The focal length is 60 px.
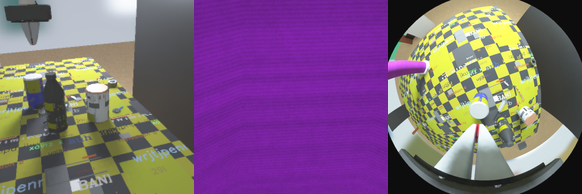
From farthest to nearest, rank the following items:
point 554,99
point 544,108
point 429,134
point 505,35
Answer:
point 544,108 → point 429,134 → point 554,99 → point 505,35

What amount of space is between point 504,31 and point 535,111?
1.773 feet

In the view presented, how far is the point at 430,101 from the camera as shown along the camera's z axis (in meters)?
0.316

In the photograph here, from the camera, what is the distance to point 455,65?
10.22 inches

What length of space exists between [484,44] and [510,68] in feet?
0.554

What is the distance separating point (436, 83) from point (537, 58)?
0.944 metres

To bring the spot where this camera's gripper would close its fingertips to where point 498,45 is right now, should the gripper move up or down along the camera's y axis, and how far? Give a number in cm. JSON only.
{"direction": "up", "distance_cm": 29.3}

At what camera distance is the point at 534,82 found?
0.286 m

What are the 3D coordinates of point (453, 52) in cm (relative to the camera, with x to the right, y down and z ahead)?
(-15.6, -22.3, 23.6)

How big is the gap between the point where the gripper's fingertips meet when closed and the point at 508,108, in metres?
0.281

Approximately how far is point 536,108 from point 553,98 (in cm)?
42.1

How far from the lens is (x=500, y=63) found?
261 millimetres

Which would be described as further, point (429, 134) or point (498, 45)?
point (429, 134)

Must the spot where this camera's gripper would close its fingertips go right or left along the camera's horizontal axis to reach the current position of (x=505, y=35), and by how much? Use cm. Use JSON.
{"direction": "right", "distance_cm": 11.5}

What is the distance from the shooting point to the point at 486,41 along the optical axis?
0.224 metres

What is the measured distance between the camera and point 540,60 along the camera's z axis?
426 millimetres

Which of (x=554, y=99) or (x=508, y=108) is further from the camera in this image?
(x=554, y=99)

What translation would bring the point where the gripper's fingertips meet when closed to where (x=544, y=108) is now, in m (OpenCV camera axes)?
(0.858, 0.115, 0.532)

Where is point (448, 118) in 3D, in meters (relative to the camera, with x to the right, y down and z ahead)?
(-0.236, 0.141, 0.354)

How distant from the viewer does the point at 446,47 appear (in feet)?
0.731

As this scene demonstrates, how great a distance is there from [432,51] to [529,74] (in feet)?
1.901

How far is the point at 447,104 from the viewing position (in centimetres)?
32.3

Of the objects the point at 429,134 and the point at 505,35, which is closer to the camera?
the point at 505,35

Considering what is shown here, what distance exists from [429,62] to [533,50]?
0.952 metres

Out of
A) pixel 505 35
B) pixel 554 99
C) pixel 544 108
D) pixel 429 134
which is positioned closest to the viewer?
pixel 505 35

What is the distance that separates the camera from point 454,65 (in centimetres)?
25.9

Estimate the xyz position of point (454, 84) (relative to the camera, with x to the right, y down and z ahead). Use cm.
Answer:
(-15.0, -6.3, 28.8)
